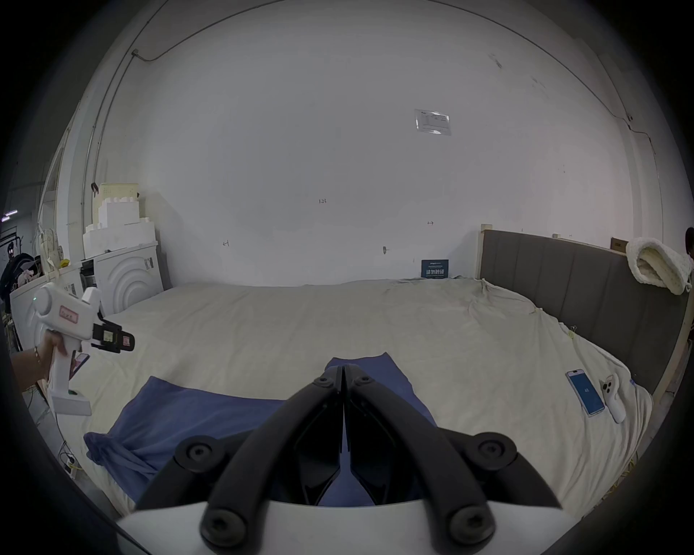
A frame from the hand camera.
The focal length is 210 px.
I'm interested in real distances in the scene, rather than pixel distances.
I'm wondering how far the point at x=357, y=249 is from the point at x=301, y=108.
0.938 m
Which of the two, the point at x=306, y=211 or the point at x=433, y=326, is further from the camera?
the point at x=306, y=211
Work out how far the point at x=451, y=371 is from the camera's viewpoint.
0.405 m
